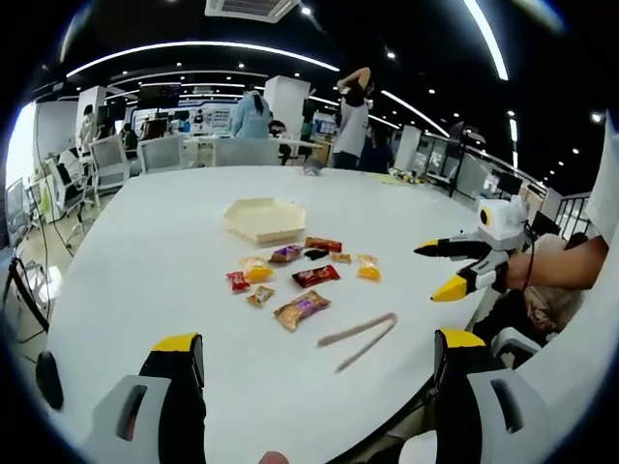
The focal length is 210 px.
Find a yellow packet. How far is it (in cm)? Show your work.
Location: (256, 270)
Edges: (245, 273), (267, 265)
Span in pixels = √((267 - 245)² + (273 - 265)²) = 23 px
Actual span ≈ 4.0 cm
Distance from the camera = focal length · actual span / span in pixels = 210 · 4.0 / 23 = 36.5 cm
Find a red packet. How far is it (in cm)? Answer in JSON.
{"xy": [316, 275], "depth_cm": 36.0}
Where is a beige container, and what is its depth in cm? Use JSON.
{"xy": [263, 219], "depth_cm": 52.1}
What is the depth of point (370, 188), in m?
1.06
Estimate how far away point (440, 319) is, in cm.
31.7
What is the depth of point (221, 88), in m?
4.84
